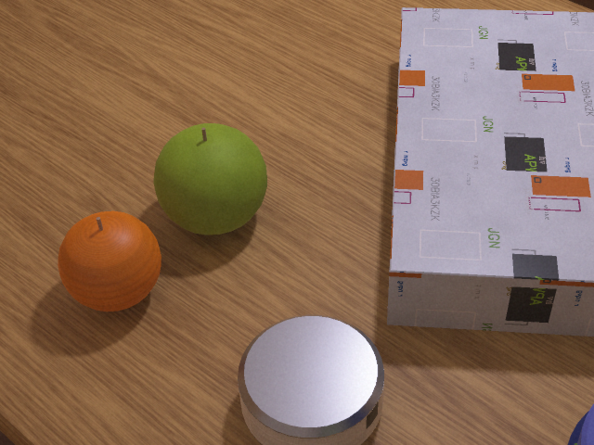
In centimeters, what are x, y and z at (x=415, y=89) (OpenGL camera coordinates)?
(8.5, 9.6, -69.0)

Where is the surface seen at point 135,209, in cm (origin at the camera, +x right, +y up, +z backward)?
(-11.7, 1.0, -69.5)

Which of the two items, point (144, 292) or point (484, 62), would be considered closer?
point (144, 292)

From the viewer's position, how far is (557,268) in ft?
1.875

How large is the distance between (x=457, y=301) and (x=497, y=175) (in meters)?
0.094

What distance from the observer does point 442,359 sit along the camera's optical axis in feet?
1.953

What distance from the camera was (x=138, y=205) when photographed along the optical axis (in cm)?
69.7

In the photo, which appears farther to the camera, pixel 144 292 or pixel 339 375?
pixel 144 292

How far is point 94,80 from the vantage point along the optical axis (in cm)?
80.0

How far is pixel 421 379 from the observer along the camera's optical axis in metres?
0.586

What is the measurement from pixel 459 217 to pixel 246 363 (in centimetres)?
16.4

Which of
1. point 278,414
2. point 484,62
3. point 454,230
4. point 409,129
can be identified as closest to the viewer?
point 278,414

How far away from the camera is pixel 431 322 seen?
60.7 cm

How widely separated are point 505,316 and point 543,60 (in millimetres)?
217

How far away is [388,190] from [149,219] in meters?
0.174

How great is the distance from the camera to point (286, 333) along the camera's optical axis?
570 millimetres

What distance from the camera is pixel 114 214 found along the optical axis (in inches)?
24.11

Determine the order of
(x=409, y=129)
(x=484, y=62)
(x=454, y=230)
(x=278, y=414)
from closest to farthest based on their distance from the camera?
(x=278, y=414) → (x=454, y=230) → (x=409, y=129) → (x=484, y=62)

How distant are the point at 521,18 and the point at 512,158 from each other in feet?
0.527

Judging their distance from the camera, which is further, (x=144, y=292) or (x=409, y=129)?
(x=409, y=129)

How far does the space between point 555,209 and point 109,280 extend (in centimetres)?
28.2

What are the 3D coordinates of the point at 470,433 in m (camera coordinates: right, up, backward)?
(0.101, -0.123, -0.559)

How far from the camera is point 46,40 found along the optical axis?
84.1 cm
